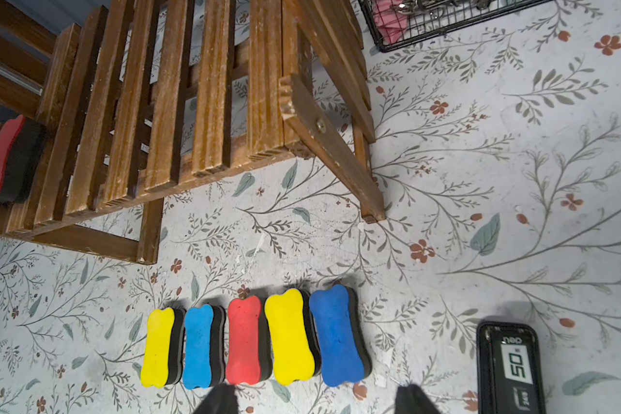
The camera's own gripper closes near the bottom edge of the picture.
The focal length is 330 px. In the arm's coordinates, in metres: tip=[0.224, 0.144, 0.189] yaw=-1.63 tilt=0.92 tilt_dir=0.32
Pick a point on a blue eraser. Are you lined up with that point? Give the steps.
Blue eraser: at (344, 355)
Where the gripper would land, going straight down: (424, 369)
Gap right in the image ≈ -0.056 m
Gap up in the image ≈ 0.009 m
Image right, in the arm's axes = (cos(yaw), sin(yaw)) = (cos(-1.63), sin(-1.63)) = (-0.059, -0.998)
Image up, in the arm's axes = (-sin(yaw), cos(yaw)) = (0.998, -0.059)
Move = gap right × image right + gap up × image up = -0.056 × (-0.059, -0.998) + 0.009 × (0.998, -0.059) = (0.012, 0.055) m
Target = tip + move = (0.224, 0.144) + (0.012, 0.055) = (0.236, 0.199) m
Distance to move = √(0.012² + 0.055²) = 0.056 m
Lined up (within 0.02 m)? 0.056 ≥ 0.02, so no
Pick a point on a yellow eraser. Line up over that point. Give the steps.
Yellow eraser: at (286, 308)
Where the gripper would land, going straight down: (424, 369)
Gap right in the image ≈ -0.111 m
Gap up in the image ≈ 0.045 m
Image right, in the arm's axes = (cos(yaw), sin(yaw)) = (cos(-1.63), sin(-1.63)) = (-0.059, -0.998)
Image up, in the arm's axes = (-sin(yaw), cos(yaw)) = (0.998, -0.059)
Move = gap right × image right + gap up × image up = -0.111 × (-0.059, -0.998) + 0.045 × (0.998, -0.059) = (0.051, 0.108) m
Target = tip + move = (0.224, 0.144) + (0.051, 0.108) = (0.275, 0.252) m
Distance to move = √(0.051² + 0.108²) = 0.119 m
Already lined up (within 0.02 m)? 0.119 ≥ 0.02, so no
